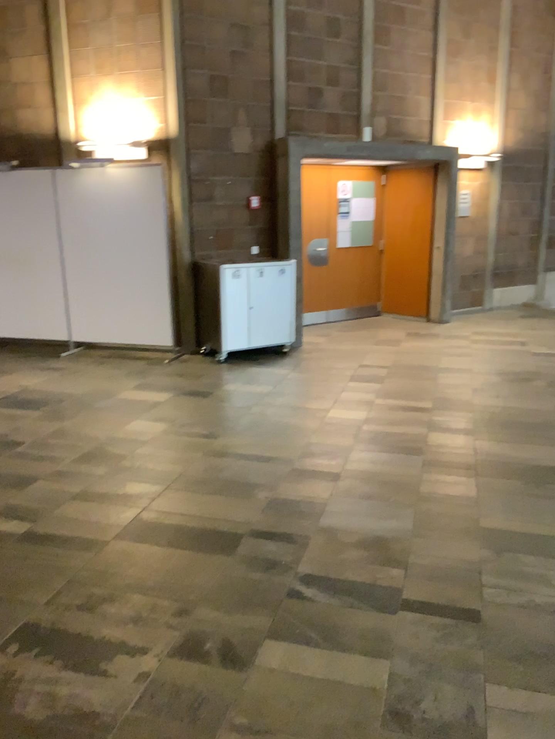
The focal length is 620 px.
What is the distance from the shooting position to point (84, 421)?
459 cm

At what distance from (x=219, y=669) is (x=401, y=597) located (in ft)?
2.59

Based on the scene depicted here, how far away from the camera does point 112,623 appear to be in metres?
2.33

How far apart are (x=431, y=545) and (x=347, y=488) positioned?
2.32 ft

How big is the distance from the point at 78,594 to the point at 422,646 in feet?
4.46

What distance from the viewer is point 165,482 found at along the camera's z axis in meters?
3.55

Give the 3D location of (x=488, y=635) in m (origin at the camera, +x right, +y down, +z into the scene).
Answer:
(0.76, 0.97, 2.23)

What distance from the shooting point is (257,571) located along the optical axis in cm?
265

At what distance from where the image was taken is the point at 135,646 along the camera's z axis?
7.23 feet

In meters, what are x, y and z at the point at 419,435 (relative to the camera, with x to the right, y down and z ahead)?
(0.96, 0.47, 4.22)

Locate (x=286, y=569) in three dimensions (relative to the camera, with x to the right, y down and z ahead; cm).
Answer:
(3, 87, 267)

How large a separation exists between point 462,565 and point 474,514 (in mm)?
510

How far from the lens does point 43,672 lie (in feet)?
6.85

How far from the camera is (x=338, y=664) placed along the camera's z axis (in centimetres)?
210

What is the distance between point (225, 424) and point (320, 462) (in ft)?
3.13

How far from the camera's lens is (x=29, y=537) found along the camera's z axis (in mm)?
2953

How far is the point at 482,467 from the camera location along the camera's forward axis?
369 cm

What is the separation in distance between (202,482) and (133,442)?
85 cm
